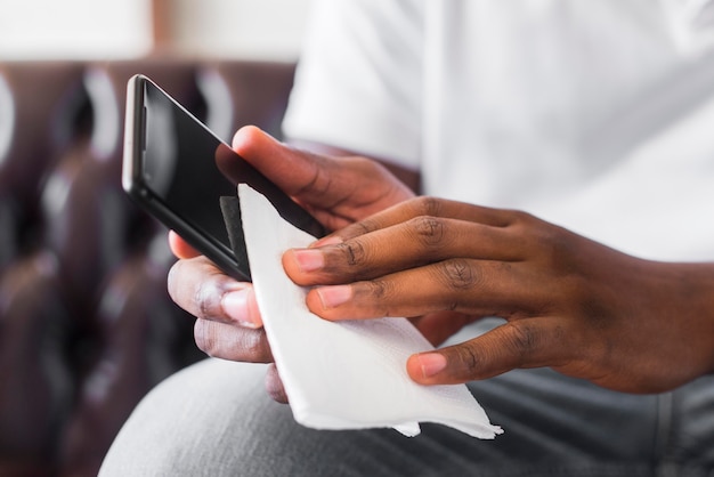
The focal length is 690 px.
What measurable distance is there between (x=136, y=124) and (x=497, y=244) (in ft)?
0.63

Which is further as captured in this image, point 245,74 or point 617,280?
point 245,74

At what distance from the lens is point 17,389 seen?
2.44 feet

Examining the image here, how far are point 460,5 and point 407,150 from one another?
0.14 metres

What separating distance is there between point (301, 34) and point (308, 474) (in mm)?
759

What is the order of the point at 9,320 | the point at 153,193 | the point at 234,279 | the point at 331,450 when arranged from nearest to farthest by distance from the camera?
the point at 153,193, the point at 234,279, the point at 331,450, the point at 9,320

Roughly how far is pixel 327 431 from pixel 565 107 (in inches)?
14.5

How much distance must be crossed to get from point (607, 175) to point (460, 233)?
1.03ft

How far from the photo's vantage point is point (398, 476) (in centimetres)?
45

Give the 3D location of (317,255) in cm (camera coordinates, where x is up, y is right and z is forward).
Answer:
(-1, -2, 33)

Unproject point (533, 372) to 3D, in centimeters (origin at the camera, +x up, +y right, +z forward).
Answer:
(-10, 14, 54)

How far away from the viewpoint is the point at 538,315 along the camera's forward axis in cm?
37

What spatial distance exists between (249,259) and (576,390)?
32 cm

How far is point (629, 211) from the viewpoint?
598 mm

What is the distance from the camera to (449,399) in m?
0.33

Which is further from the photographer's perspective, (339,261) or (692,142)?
(692,142)

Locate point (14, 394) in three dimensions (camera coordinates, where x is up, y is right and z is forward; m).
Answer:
(-0.17, -0.37, 0.74)

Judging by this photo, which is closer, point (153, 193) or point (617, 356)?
point (153, 193)

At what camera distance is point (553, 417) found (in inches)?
20.0

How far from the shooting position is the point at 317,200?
0.47 metres

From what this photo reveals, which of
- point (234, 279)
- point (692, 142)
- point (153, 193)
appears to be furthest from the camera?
point (692, 142)

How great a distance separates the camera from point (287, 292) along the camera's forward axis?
0.32 meters

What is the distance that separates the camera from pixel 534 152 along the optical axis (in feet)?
2.10
